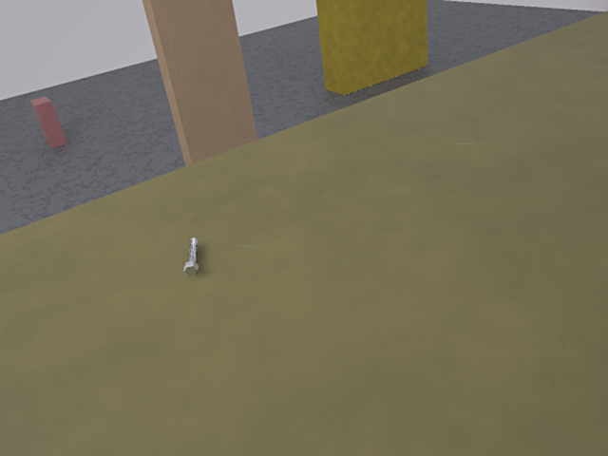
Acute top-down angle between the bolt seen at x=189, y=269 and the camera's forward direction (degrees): 2
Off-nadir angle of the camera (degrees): 59
